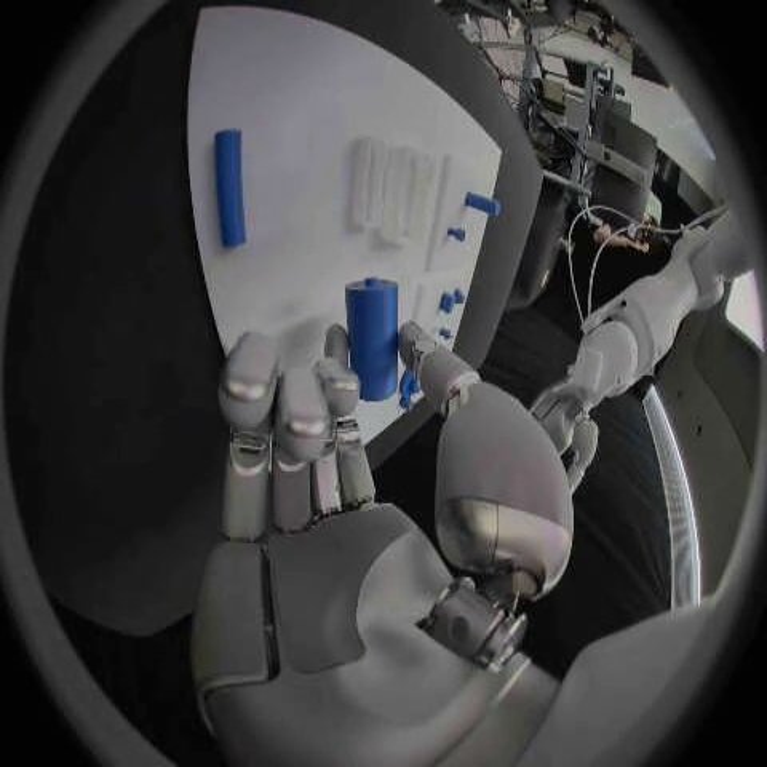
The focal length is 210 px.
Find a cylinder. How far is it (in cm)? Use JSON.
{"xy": [371, 334], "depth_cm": 12.8}
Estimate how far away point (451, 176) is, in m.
0.18
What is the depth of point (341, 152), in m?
0.11
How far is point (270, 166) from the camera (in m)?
0.09
